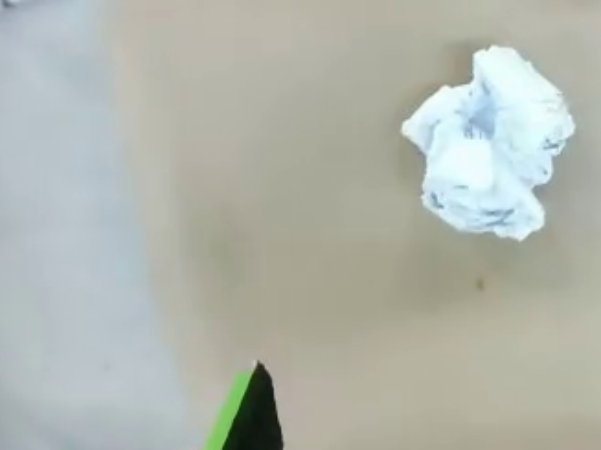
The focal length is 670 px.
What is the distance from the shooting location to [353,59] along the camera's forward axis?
0.22 meters

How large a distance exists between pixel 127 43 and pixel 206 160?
55 millimetres

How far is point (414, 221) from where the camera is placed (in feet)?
0.75

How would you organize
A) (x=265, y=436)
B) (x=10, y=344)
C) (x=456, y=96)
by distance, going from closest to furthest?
(x=265, y=436) → (x=456, y=96) → (x=10, y=344)

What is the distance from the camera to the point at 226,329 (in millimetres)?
260

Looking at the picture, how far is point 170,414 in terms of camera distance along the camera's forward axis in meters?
1.34

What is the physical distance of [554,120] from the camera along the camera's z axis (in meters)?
0.18

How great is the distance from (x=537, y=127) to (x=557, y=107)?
11 millimetres

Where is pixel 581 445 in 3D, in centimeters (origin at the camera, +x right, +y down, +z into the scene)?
(10.8, 8.8, 23.5)

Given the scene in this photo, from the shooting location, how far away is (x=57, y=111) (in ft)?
4.08

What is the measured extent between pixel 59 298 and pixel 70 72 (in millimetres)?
464

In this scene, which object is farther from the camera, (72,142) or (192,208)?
(72,142)

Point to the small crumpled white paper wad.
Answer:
(489,140)

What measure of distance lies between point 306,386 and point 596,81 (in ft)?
0.52

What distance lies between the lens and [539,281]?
8.81 inches

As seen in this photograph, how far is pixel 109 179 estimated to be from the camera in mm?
1246

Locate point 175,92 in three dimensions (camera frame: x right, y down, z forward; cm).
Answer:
(-4.7, -4.8, 24.1)

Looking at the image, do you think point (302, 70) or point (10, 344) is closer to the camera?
point (302, 70)
